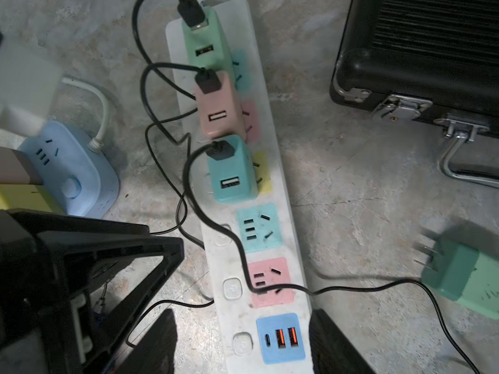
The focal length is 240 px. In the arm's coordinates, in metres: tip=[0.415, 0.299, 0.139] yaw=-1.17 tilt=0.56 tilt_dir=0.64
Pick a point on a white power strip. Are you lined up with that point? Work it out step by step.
White power strip: at (226, 261)
Where the gripper would land: (258, 265)
Offset right in the picture: about -0.027 m
Offset up in the picture: about 0.003 m
Picture right, in the arm's axes = (cos(yaw), sin(yaw)) = (cos(-1.17), sin(-1.17)) = (0.390, -0.921)
Picture up, in the arm's axes = (-sin(yaw), cos(yaw)) = (0.921, 0.390)
Move = offset right * picture right + offset up * picture up = -0.027 * (0.390, -0.921) + 0.003 * (0.921, 0.390) = (-0.008, 0.026) m
Target = tip + move = (0.415, 0.299) + (-0.008, 0.026) = (0.407, 0.325) m
Distance to move = sqrt((-0.008)^2 + 0.026^2) = 0.027 m
Lined up (within 0.02 m)? 0.027 >= 0.02, so no
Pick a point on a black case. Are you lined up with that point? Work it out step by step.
Black case: at (461, 53)
Where the gripper would land: (258, 265)
Offset right in the picture: about 0.131 m
Offset up in the picture: about 0.136 m
Picture right, in the arm's axes = (cos(yaw), sin(yaw)) = (cos(-1.17), sin(-1.17)) = (0.390, -0.921)
Picture up, in the arm's axes = (-sin(yaw), cos(yaw)) = (0.921, 0.390)
Move = offset right * picture right + offset up * picture up = 0.131 * (0.390, -0.921) + 0.136 * (0.921, 0.390) = (0.176, -0.068) m
Target = tip + move = (0.415, 0.299) + (0.176, -0.068) = (0.591, 0.231) m
Distance to move = sqrt(0.176^2 + (-0.068)^2) = 0.189 m
Lined up (within 0.02 m)? 0.189 >= 0.02, so no
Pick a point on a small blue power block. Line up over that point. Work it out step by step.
Small blue power block: at (77, 170)
Where the gripper would land: (258, 265)
Offset right in the picture: about -0.171 m
Offset up in the picture: about 0.077 m
Picture right, in the arm's axes = (cos(yaw), sin(yaw)) = (cos(-1.17), sin(-1.17)) = (0.390, -0.921)
Picture up, in the arm's axes = (-sin(yaw), cos(yaw)) = (0.921, 0.390)
Move = offset right * picture right + offset up * picture up = -0.171 * (0.390, -0.921) + 0.077 * (0.921, 0.390) = (0.004, 0.188) m
Target = tip + move = (0.415, 0.299) + (0.004, 0.188) = (0.419, 0.487) m
Distance to move = sqrt(0.004^2 + 0.188^2) = 0.188 m
Lined up already (within 0.02 m)? 0.188 >= 0.02, so no
